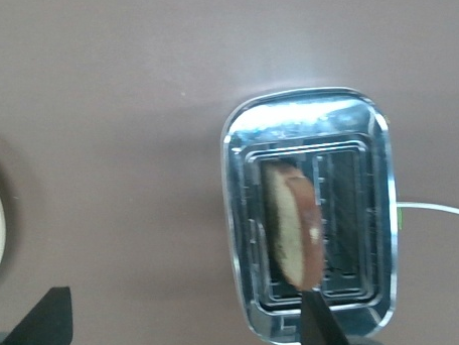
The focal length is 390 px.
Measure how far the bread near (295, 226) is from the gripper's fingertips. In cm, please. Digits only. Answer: 18.1
